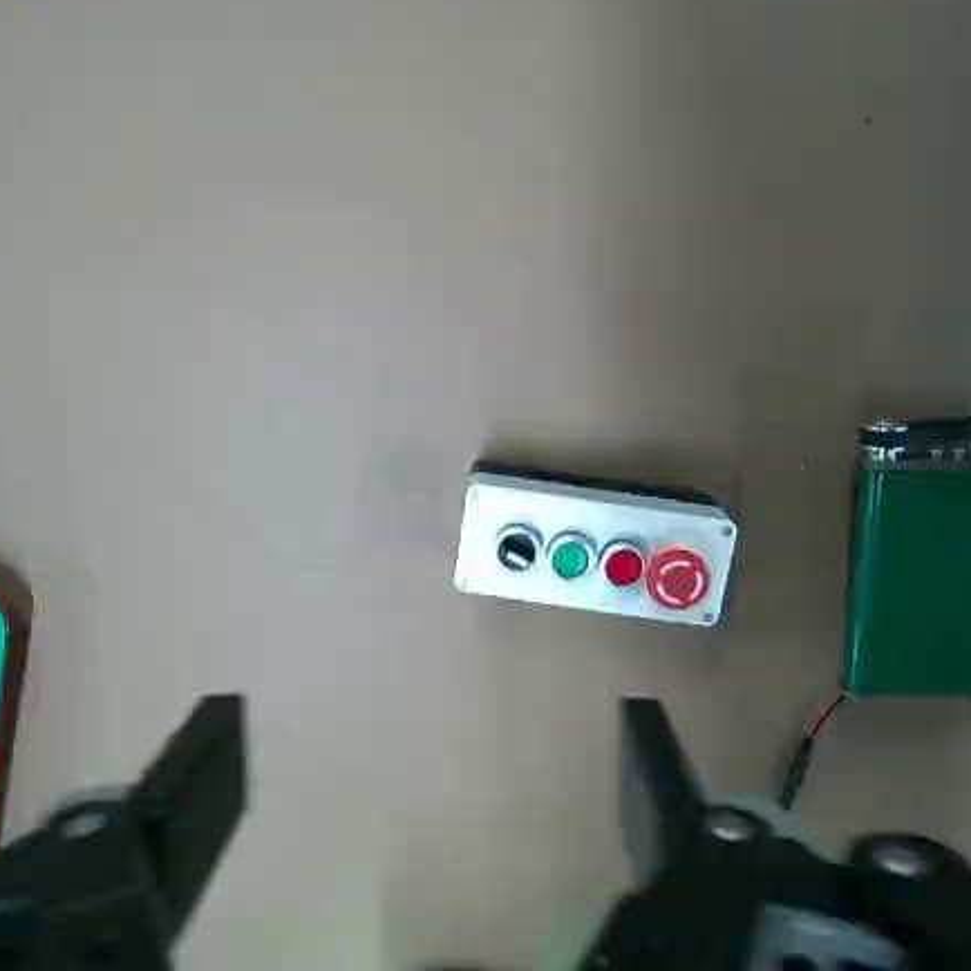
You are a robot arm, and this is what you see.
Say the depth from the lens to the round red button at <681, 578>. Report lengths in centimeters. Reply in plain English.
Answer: I'd estimate 52.4 cm.
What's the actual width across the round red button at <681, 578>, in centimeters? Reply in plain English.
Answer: 3.7 cm, roughly.
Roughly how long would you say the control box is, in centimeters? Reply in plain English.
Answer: Roughly 17.0 cm at its longest.
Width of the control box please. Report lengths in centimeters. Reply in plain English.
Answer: roughly 7.9 cm
